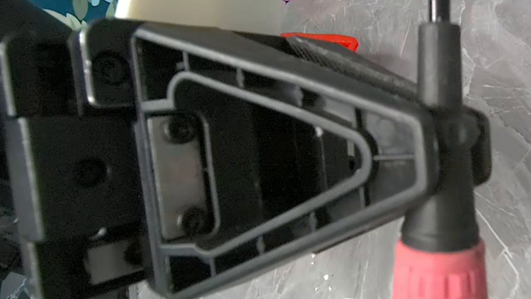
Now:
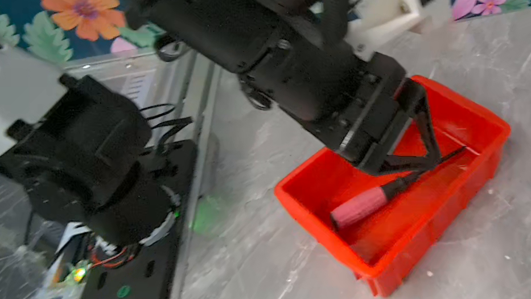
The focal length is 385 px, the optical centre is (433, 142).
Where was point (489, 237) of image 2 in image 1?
hidden
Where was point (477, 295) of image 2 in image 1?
hidden
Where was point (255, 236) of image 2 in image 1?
hidden
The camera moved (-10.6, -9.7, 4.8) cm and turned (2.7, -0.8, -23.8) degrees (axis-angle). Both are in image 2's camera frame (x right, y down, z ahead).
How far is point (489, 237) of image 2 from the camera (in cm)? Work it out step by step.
Same point in image 1: hidden, so can't triangulate
Estimated depth ≈ 36.7 cm
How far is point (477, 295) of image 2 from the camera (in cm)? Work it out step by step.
Same point in image 1: hidden, so can't triangulate
Estimated depth ≈ 33.4 cm
